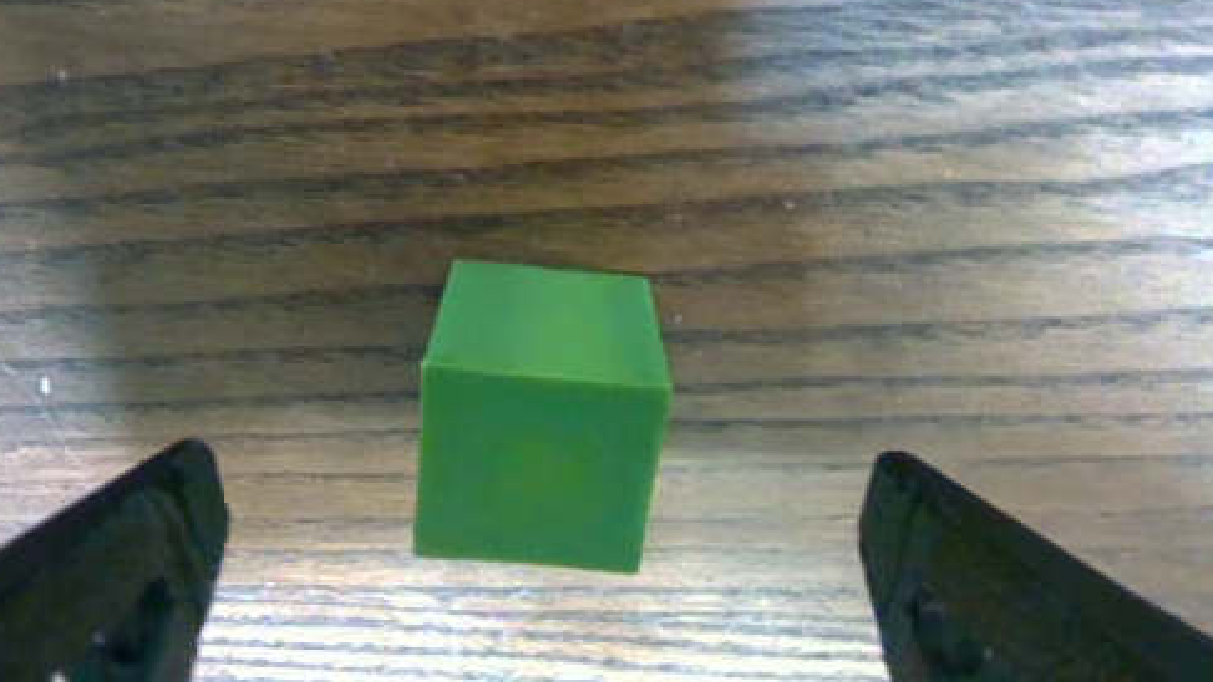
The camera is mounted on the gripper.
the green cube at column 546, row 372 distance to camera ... 8 centimeters
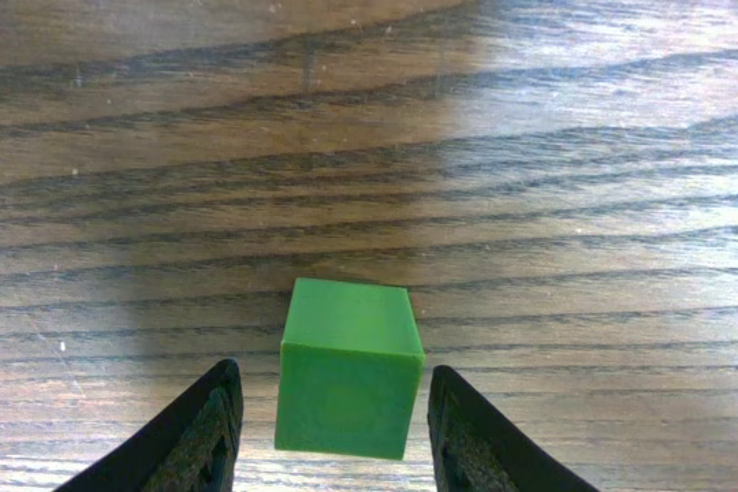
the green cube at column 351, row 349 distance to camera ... 8 centimeters
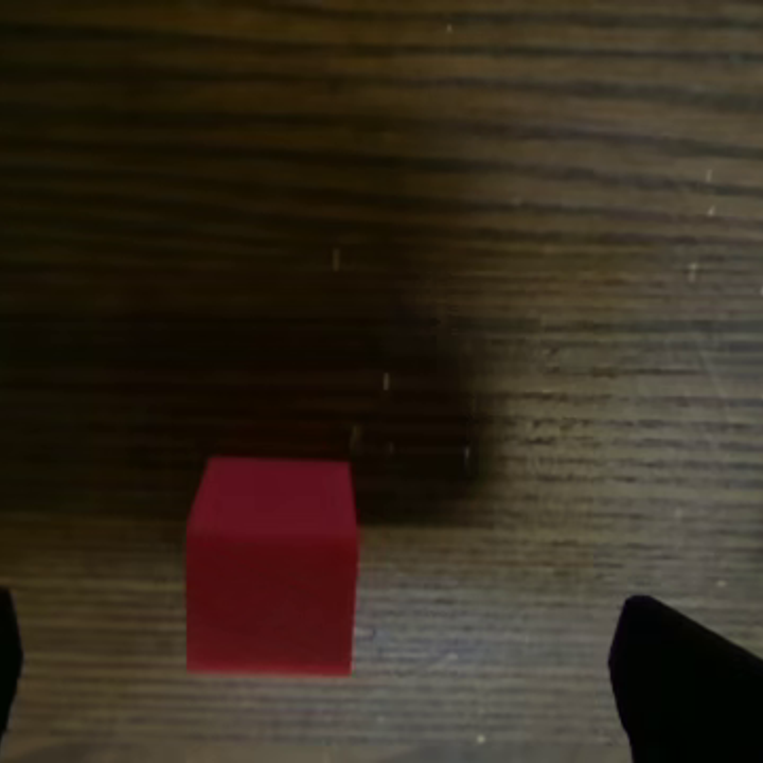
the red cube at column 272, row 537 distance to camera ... 10 centimeters
